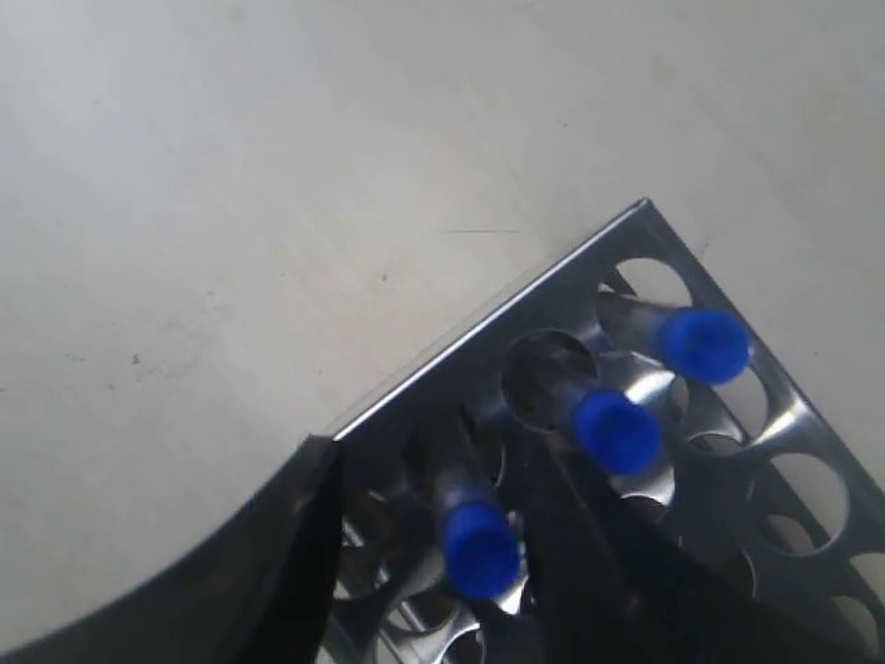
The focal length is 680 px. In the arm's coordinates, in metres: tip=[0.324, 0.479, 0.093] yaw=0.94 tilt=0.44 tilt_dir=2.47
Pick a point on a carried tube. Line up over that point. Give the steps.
Carried tube: pixel (479, 545)
Spot straight below the gripper: (437, 484)
Gap right in the image: about 0.005 m
Gap up in the image: about -0.005 m
Image right, in the arm's axes = (cos(yaw), sin(yaw)) = (cos(0.94), sin(0.94)) = (0.590, 0.808)
Image up, in the arm's axes = (-sin(yaw), cos(yaw)) = (-0.808, 0.590)
Move = gap right * image right + gap up * image up = 0.005 * (0.590, 0.808) + (-0.005) * (-0.808, 0.590) = (0.007, 0.001) m
Target = tip + move = (0.324, 0.479) + (0.007, 0.001) = (0.331, 0.480) m
Length of the move = sqrt(0.007^2 + 0.001^2) = 0.007 m
Lined up before moving (within 0.02 m)? 0.007 < 0.02, so yes
